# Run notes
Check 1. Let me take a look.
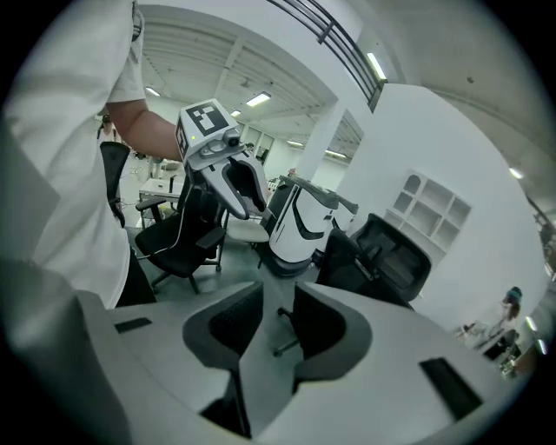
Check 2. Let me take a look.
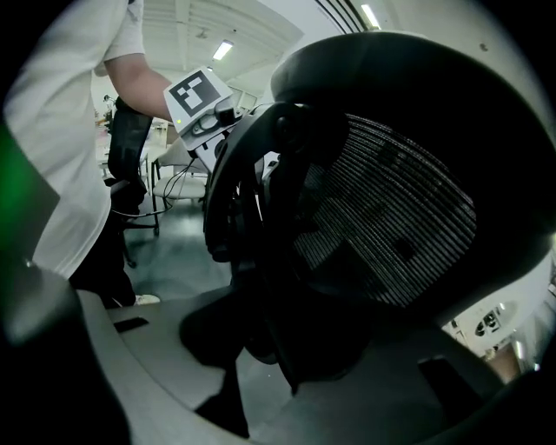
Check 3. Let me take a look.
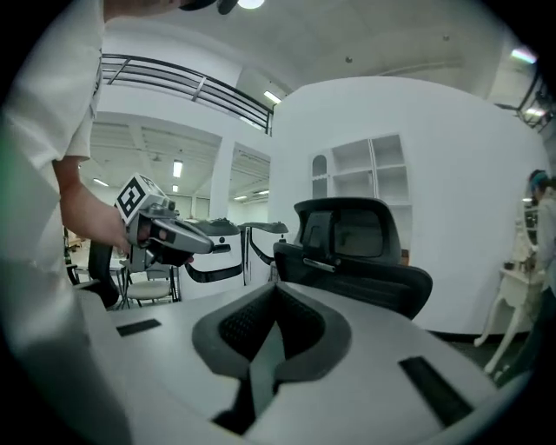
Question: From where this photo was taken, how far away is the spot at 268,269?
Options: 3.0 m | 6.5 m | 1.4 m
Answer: 1.4 m

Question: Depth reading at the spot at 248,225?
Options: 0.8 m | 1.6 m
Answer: 1.6 m

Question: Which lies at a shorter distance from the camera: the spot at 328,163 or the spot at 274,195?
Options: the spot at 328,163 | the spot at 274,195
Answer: the spot at 328,163

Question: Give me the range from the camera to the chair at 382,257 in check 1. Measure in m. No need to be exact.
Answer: 0.3 m

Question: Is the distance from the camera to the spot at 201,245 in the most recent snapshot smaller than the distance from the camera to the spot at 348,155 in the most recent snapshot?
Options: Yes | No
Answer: Yes

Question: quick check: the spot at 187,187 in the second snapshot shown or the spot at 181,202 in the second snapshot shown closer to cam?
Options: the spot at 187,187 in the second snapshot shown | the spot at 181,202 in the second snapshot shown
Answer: the spot at 187,187 in the second snapshot shown

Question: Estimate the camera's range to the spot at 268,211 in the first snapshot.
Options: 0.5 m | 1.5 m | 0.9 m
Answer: 1.5 m

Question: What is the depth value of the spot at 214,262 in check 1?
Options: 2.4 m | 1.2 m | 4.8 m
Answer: 1.2 m

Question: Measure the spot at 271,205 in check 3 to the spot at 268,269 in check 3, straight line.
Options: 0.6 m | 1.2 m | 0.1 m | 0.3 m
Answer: 1.2 m

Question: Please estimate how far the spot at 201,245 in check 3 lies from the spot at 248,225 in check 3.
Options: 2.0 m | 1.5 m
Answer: 1.5 m

